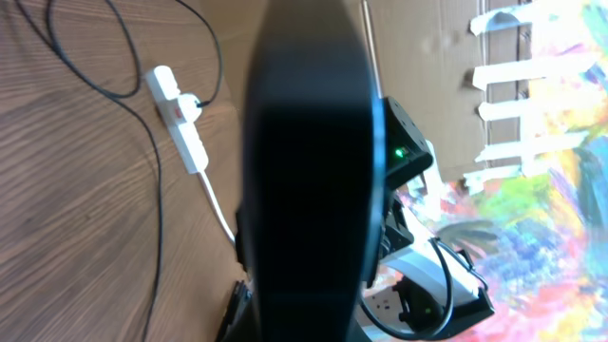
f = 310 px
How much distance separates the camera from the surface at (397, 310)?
477 millimetres.
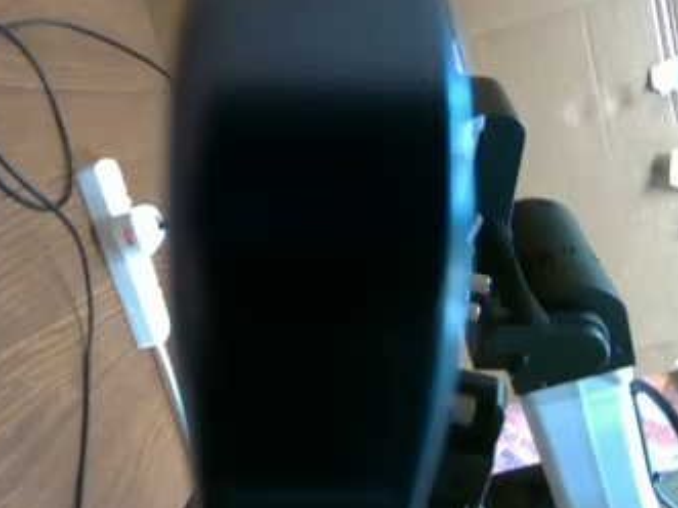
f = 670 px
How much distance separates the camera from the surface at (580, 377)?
303 millimetres.
